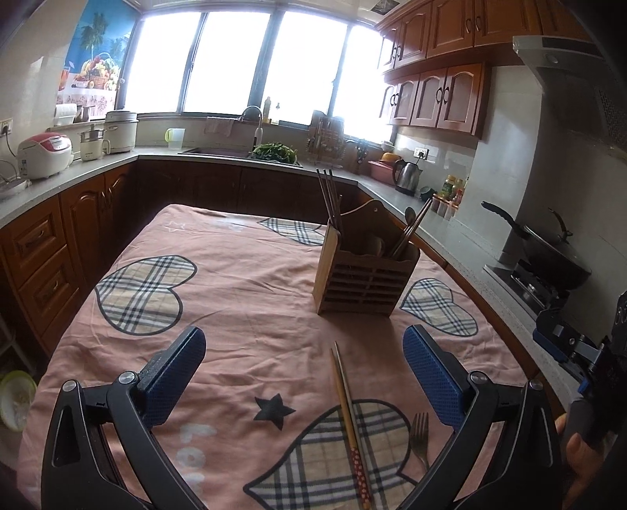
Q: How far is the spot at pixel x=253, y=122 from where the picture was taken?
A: 1637 mm.
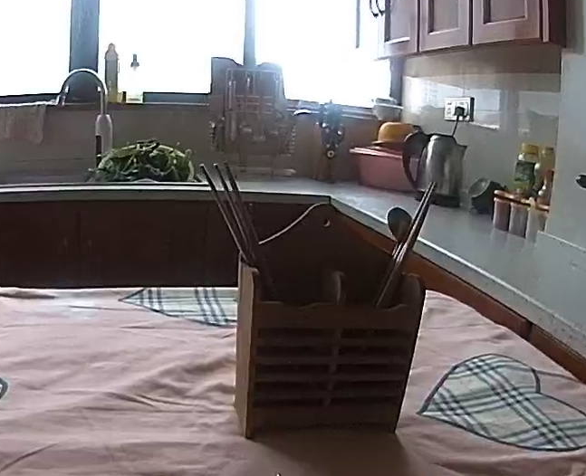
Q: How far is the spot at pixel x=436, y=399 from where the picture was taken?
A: 542 mm.
